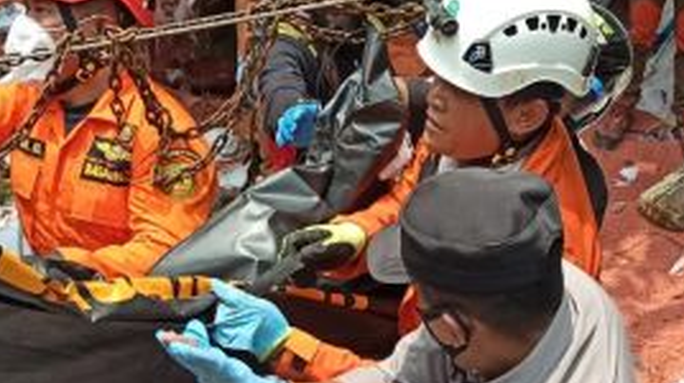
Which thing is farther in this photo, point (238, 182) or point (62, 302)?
point (238, 182)

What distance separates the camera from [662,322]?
558 cm

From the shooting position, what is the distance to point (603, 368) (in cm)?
224

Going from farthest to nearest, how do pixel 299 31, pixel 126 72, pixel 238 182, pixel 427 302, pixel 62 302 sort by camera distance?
pixel 238 182
pixel 299 31
pixel 126 72
pixel 62 302
pixel 427 302

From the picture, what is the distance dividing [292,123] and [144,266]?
0.93 metres

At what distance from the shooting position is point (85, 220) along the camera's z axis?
11.0ft

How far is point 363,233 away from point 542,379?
1.08 m

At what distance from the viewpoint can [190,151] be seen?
339cm

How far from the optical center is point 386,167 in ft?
11.6

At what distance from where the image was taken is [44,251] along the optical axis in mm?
3483

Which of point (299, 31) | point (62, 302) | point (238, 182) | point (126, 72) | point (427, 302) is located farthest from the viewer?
point (238, 182)

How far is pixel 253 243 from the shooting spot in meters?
3.15

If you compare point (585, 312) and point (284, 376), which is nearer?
point (585, 312)

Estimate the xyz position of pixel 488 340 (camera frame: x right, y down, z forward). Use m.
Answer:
(0.25, 0.25, 2.19)

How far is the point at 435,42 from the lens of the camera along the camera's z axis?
3173 millimetres

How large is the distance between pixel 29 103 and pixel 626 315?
3.08 m

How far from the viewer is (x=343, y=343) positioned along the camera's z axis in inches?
127

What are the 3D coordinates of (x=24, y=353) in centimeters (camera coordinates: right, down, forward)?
(-66, 34, 267)

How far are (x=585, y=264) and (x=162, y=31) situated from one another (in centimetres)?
112

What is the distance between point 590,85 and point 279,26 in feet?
3.88

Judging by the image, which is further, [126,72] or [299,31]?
[299,31]

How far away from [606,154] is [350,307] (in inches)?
147

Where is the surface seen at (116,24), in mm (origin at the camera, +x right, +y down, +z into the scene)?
(-607, -446, 3533)
